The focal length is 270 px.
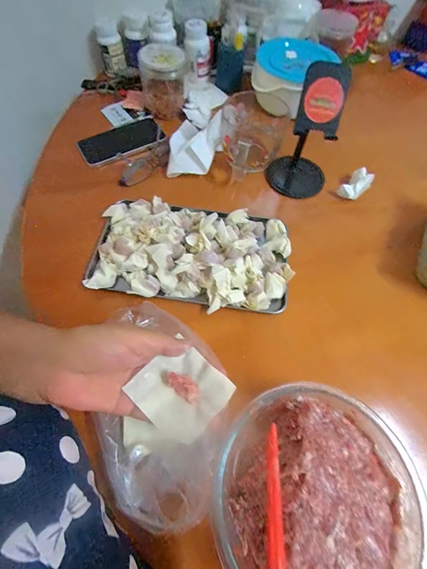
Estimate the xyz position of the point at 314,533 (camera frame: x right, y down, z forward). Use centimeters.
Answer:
(7.7, 19.2, 20.7)

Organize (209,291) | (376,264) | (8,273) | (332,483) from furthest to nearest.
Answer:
1. (8,273)
2. (376,264)
3. (209,291)
4. (332,483)

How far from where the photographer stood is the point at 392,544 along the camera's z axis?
214mm

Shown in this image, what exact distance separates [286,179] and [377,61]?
54.2 centimetres

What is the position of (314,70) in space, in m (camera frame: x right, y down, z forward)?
(0.135, -0.285, 0.360)

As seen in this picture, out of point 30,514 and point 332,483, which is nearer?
point 30,514

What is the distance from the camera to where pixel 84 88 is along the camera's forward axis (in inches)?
23.74

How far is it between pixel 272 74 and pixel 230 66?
0.400 feet

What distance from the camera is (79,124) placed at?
0.560 m

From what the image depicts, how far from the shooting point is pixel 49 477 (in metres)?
0.202

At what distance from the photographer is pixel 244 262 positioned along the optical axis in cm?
35.5

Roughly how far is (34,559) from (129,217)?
1.145 ft

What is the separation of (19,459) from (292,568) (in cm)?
21.4

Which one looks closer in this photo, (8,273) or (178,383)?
(178,383)

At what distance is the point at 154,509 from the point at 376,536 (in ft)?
0.601

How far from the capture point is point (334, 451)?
0.235m

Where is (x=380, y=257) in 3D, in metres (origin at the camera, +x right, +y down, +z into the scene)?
(0.304, -0.050, 0.492)

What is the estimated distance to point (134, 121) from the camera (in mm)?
534

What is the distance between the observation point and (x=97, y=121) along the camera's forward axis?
22.96 inches

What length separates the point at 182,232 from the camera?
15.22 inches

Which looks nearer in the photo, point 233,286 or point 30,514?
point 30,514

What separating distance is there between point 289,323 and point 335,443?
1.120ft

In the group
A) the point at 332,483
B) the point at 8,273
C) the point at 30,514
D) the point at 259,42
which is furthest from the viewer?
the point at 8,273
